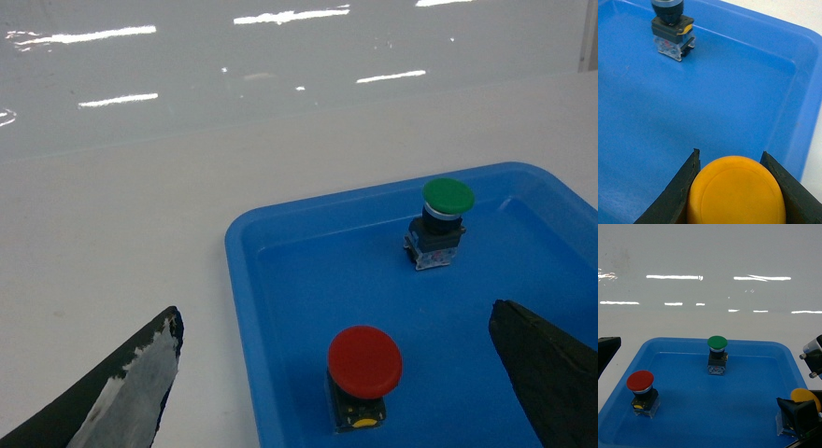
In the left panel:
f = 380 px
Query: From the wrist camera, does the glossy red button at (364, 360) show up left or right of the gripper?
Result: right
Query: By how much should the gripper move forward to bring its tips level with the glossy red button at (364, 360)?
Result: 0.057 m
